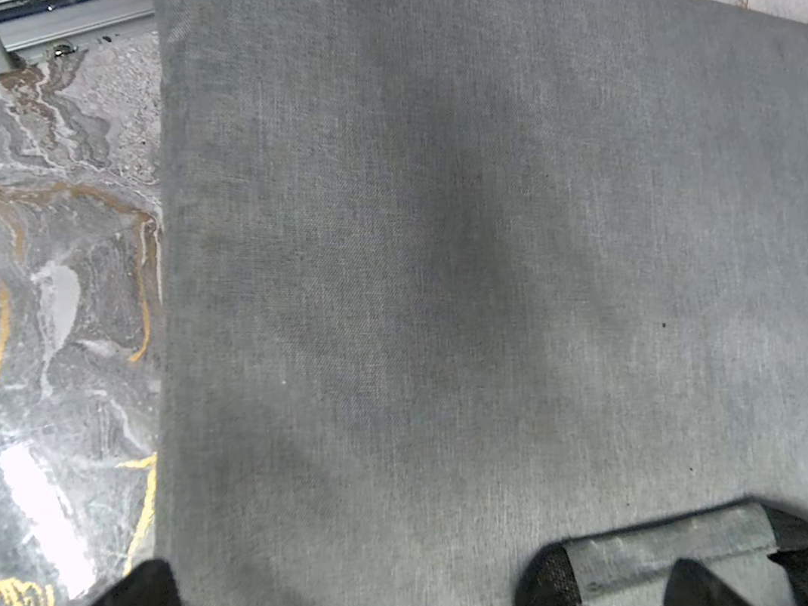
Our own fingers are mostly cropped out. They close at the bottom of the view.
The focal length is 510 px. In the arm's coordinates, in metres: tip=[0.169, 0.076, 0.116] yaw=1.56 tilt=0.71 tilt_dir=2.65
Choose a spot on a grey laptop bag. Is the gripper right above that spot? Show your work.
Grey laptop bag: pixel (491, 272)
Going straight down, the gripper lands at: (340, 517)
Gap right in the picture ≈ 0.055 m
Gap up in the picture ≈ 0.081 m
Picture right, in the arm's axes = (cos(yaw), sin(yaw)) = (cos(1.56), sin(1.56)) = (0.011, 1.000)
Picture up, in the arm's axes = (-sin(yaw), cos(yaw)) = (-1.000, 0.011)
Move = gap right × picture right + gap up × picture up = 0.055 × (0.011, 1.000) + 0.081 × (-1.000, 0.011) = (-0.080, 0.056) m
Target = tip + move = (0.169, 0.076) + (-0.080, 0.056) = (0.089, 0.132) m
Length of the move = √((-0.080)² + 0.056²) = 0.098 m
Lined up (within 0.02 m)? 0.098 ≥ 0.02, so no
